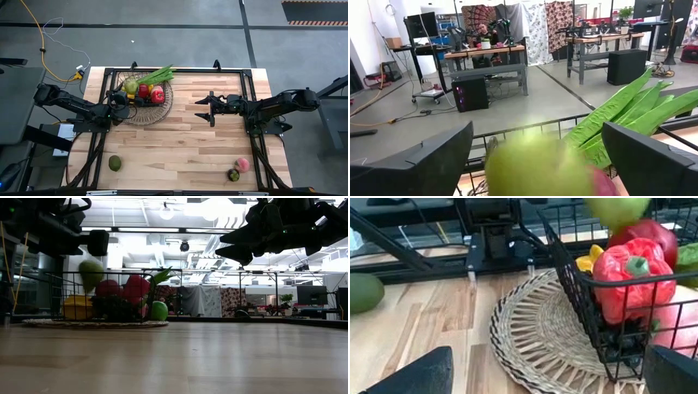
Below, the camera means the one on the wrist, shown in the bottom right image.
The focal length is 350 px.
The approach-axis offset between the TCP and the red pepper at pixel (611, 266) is 20.7 cm.
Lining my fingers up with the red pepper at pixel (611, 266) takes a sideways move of 7.0 cm to the right.
